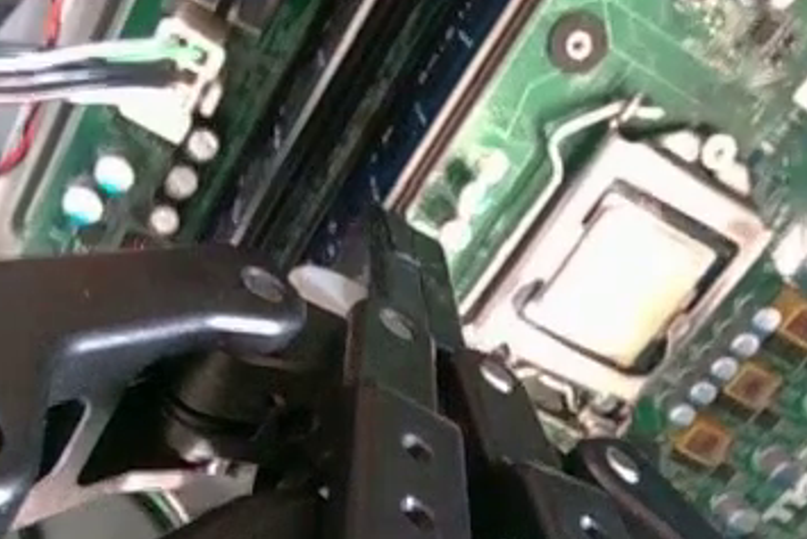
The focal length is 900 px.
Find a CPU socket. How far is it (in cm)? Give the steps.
Location: (639, 244)
Endpoints: (537, 369), (699, 175)
Size in the image = √((699 − 537)² + (369 − 175)²) = 253 px
True size ≈ 5.5 cm
Depth = focal length × true size ÷ size in the image = 900 × 5.5 ÷ 253 = 19.6 cm
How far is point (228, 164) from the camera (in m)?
0.18
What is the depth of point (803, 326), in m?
0.21
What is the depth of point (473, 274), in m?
0.20
